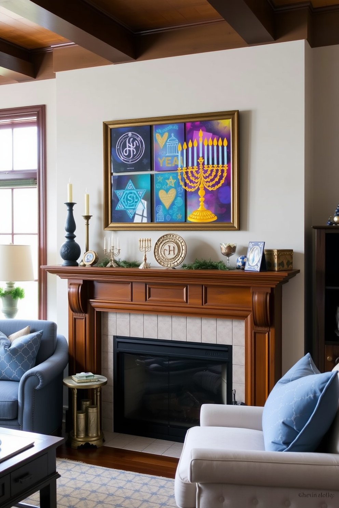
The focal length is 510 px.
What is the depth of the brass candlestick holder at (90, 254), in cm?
390.6
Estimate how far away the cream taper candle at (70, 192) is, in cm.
392.2
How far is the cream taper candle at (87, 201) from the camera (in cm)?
390.4
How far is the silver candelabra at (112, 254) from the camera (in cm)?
389.3
